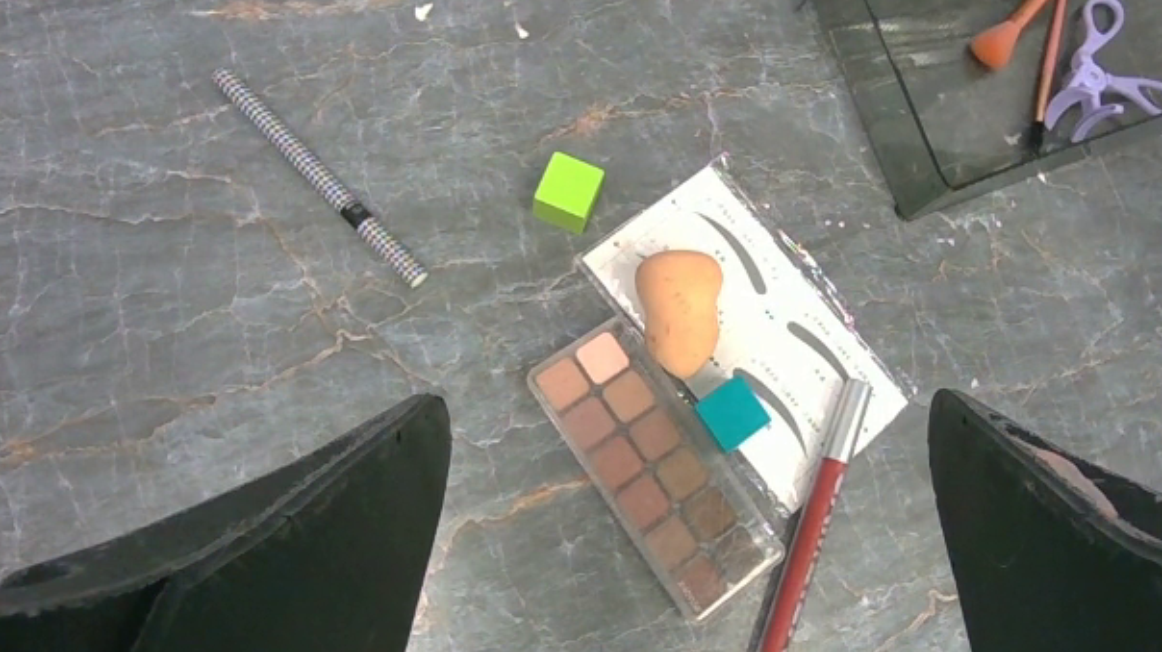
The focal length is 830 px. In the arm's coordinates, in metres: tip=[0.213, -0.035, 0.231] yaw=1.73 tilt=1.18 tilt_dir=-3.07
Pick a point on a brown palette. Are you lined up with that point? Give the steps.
Brown palette: pixel (645, 451)
Where the gripper would land if it went straight down: (584, 493)
Error right in the picture: about 0.025 m
Error up in the picture: about 0.019 m
Picture right, in the arm's axes = (cos(yaw), sin(yaw)) = (cos(1.73), sin(1.73)) = (-0.159, 0.987)
Picture up, in the arm's axes = (-sin(yaw), cos(yaw)) = (-0.987, -0.159)
Move = error right * picture right + error up * picture up = 0.025 * (-0.159, 0.987) + 0.019 * (-0.987, -0.159) = (-0.023, 0.022) m
Target = tip + move = (0.213, -0.035) + (-0.023, 0.022) = (0.190, -0.013) m
Length of the move = sqrt((-0.023)^2 + 0.022^2) = 0.032 m
Lined up (within 0.02 m)? 0.032 >= 0.02, so no
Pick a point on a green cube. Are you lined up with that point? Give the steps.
Green cube: pixel (572, 179)
Where the gripper would land if it went straight down: (584, 493)
Error right in the picture: about -0.012 m
Error up in the picture: about 0.135 m
Picture right, in the arm's axes = (cos(yaw), sin(yaw)) = (cos(1.73), sin(1.73)) = (-0.159, 0.987)
Picture up, in the arm's axes = (-sin(yaw), cos(yaw)) = (-0.987, -0.159)
Move = error right * picture right + error up * picture up = -0.012 * (-0.159, 0.987) + 0.135 * (-0.987, -0.159) = (-0.131, -0.033) m
Target = tip + move = (0.213, -0.035) + (-0.131, -0.033) = (0.082, -0.068) m
Length of the move = sqrt((-0.131)^2 + (-0.033)^2) = 0.135 m
Lined up (within 0.02 m)? 0.135 >= 0.02, so no
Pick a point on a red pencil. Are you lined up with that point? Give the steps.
Red pencil: pixel (843, 429)
Where the gripper would land if it went straight down: (584, 493)
Error right in the picture: about 0.116 m
Error up in the picture: about 0.029 m
Picture right, in the arm's axes = (cos(yaw), sin(yaw)) = (cos(1.73), sin(1.73)) = (-0.159, 0.987)
Picture up, in the arm's axes = (-sin(yaw), cos(yaw)) = (-0.987, -0.159)
Move = error right * picture right + error up * picture up = 0.116 * (-0.159, 0.987) + 0.029 * (-0.987, -0.159) = (-0.047, 0.110) m
Target = tip + move = (0.213, -0.035) + (-0.047, 0.110) = (0.166, 0.075) m
Length of the move = sqrt((-0.047)^2 + 0.110^2) = 0.120 m
Lined up (within 0.02 m)? 0.120 >= 0.02, so no
